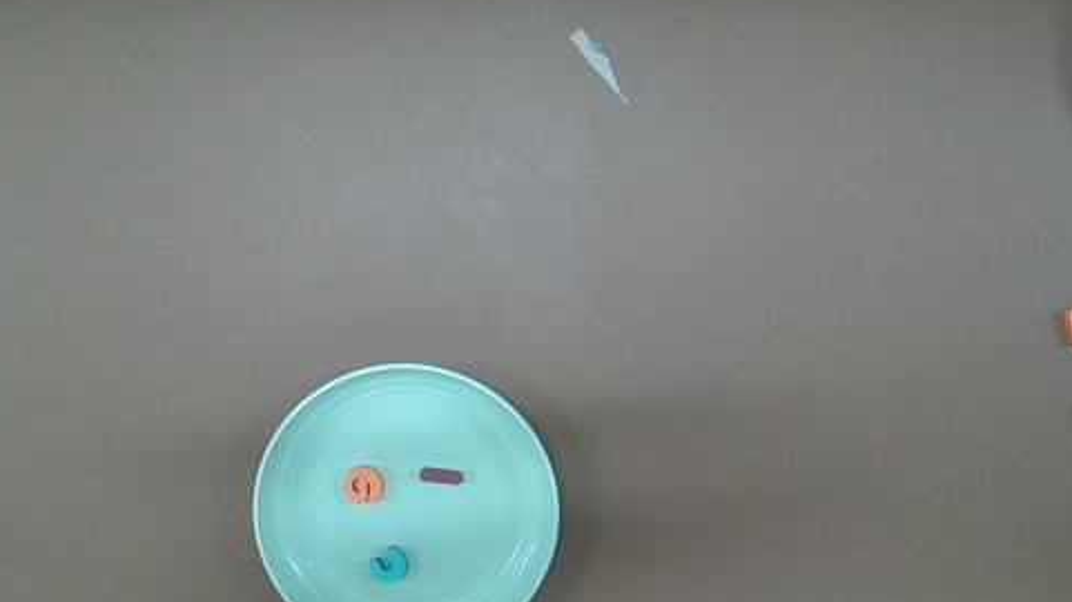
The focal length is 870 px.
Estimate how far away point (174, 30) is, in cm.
54.0
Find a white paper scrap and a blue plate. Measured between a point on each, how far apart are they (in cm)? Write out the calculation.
White paper scrap: at (582, 41), depth ≈ 54.2 cm
Blue plate: at (415, 574), depth ≈ 58.5 cm
Gap across the image ≈ 36.0 cm
Depth gap = 58.5 - 54.2 = 4.3 cm
Distance = √(gap across the image² + depth gap²) = √(36.0² + 4.3²) = 36.3 cm
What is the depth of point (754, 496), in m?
0.584
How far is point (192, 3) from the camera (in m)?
0.538
